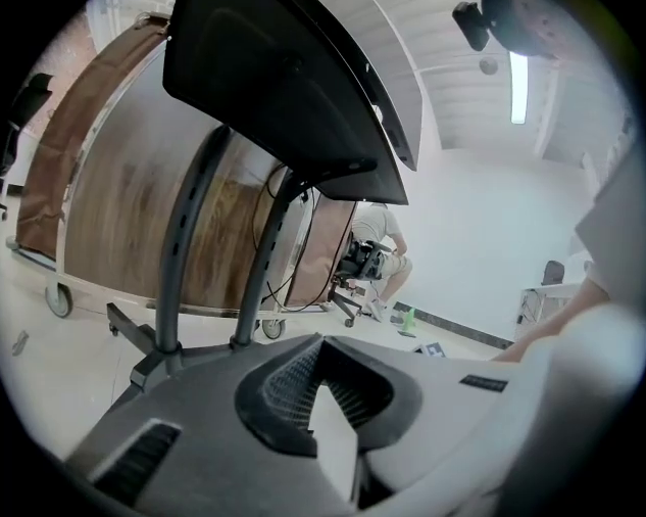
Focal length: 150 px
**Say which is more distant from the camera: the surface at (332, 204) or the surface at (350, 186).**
surface at (332, 204)

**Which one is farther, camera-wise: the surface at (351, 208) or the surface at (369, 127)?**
surface at (351, 208)

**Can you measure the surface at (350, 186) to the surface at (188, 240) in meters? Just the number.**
0.39

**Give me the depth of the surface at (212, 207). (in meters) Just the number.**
0.37

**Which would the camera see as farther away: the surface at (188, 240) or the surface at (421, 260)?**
surface at (421, 260)

